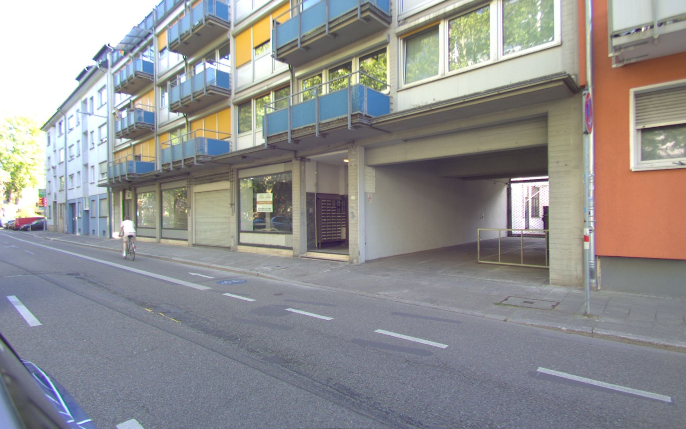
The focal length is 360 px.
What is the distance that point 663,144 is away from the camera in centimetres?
607

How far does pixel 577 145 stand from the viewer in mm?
6682

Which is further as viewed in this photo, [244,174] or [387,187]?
[244,174]

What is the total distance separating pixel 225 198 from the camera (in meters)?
15.4

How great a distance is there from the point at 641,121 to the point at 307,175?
8.74m

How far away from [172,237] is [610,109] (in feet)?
61.9

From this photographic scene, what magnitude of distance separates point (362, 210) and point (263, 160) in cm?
499

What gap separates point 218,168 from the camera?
51.2 ft

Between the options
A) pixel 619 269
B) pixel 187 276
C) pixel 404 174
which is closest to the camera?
pixel 619 269

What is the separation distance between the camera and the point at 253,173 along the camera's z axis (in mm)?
13975

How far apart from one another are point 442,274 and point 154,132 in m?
18.4

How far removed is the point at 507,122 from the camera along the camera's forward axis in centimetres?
809

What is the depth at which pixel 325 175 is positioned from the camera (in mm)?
13237

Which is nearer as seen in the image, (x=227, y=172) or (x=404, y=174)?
(x=404, y=174)

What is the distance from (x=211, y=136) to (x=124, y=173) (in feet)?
24.0

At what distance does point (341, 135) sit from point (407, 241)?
458 cm

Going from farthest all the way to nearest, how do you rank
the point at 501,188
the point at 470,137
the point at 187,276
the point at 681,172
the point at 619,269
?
the point at 501,188 → the point at 187,276 → the point at 470,137 → the point at 619,269 → the point at 681,172

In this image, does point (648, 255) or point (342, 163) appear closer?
point (648, 255)

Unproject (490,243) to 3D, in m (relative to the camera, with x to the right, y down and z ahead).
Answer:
(6.89, 1.33, 16.10)

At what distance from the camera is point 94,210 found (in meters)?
29.6

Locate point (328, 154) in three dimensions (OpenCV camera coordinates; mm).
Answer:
(-301, -1843, 11430)

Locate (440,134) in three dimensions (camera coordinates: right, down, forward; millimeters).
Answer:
(2627, -1960, 9163)

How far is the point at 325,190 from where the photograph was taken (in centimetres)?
1324
